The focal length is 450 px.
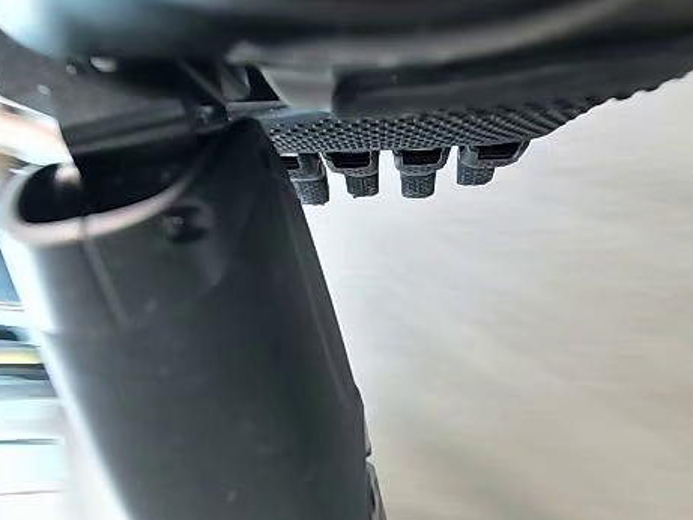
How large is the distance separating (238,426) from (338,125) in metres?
0.05

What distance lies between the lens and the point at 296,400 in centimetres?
6.7

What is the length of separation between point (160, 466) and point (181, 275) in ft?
0.09

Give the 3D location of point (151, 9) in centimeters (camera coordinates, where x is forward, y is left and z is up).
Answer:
(4.8, 2.0, 2.5)

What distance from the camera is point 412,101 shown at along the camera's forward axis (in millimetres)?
63

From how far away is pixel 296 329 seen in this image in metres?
0.07

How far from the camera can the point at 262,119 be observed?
0.224 ft

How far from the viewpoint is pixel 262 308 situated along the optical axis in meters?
0.06

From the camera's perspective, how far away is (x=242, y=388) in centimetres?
6.2

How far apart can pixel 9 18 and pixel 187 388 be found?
0.152 feet

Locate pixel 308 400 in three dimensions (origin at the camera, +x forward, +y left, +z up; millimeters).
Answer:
(68, 6, -21)

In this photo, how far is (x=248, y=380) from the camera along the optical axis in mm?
62

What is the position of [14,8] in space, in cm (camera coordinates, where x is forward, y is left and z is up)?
(5.2, 3.5, 2.7)

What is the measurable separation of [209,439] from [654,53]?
73 mm

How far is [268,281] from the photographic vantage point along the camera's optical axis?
63 mm

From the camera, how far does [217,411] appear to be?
0.200ft

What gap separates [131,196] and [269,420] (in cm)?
3.5
